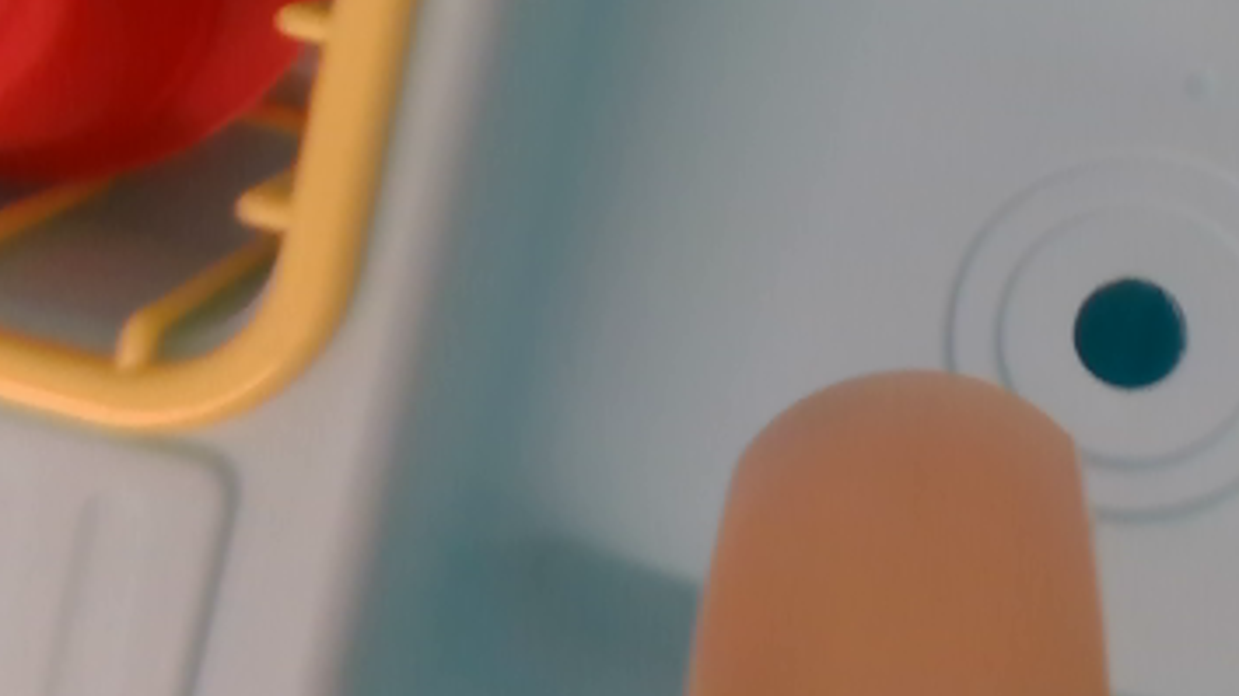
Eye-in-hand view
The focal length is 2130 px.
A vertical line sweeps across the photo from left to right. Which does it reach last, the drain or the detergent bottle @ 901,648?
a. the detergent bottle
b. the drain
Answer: b. the drain
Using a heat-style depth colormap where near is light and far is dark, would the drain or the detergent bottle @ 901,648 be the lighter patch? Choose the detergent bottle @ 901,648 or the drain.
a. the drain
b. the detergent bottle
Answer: b. the detergent bottle
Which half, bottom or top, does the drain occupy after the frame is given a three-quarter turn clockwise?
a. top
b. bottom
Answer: a. top
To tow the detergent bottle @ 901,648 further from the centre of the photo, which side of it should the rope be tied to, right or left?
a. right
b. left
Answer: a. right
